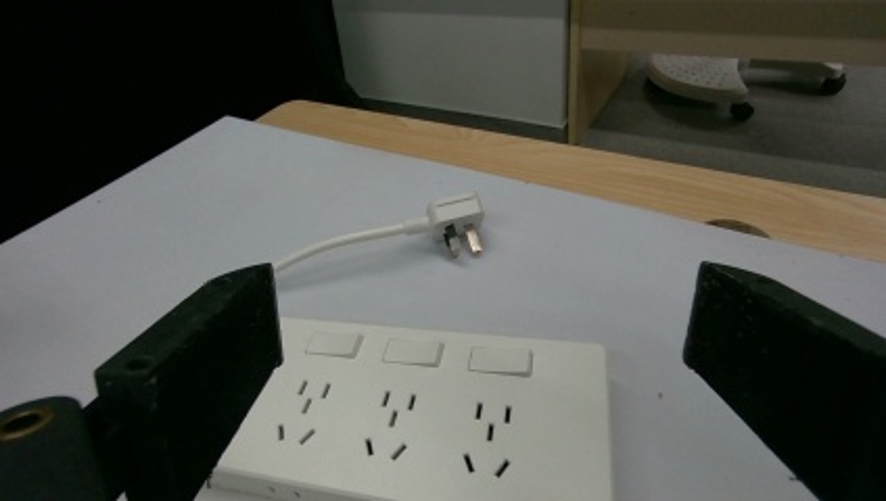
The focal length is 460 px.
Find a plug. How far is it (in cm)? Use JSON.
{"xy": [456, 211], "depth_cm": 29.5}
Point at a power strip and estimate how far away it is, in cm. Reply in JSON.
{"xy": [402, 412], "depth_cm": 20.3}
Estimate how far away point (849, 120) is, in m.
1.40
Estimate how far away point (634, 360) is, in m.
0.23
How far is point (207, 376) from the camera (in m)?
0.07
